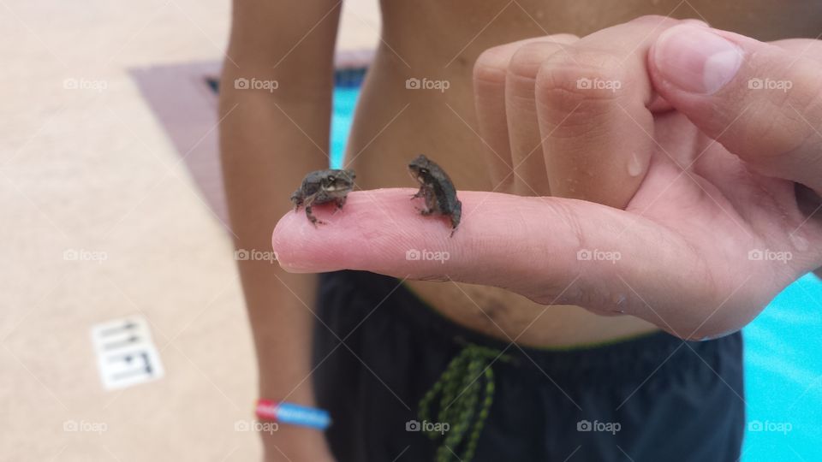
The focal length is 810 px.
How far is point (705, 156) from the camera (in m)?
0.440
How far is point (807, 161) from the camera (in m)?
0.375
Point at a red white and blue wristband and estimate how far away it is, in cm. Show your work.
Position in the image: (293, 414)
Edges: (255, 408), (330, 421)
Apparent size = √((330 − 255)² + (421 − 408)²) = 76 px
Actual size ≈ 5.8 cm
Depth = focal length × actual size / apparent size = 810 × 5.8 / 76 = 61.8 cm
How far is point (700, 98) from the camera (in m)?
0.387
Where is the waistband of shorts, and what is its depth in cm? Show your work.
Position in the image: (537, 359)
Edges: (324, 287), (735, 359)
Apparent size = √((735 − 324)² + (359 − 287)²) = 417 px
Actual size ≈ 29.0 cm
Depth = focal length × actual size / apparent size = 810 × 29.0 / 417 = 56.3 cm
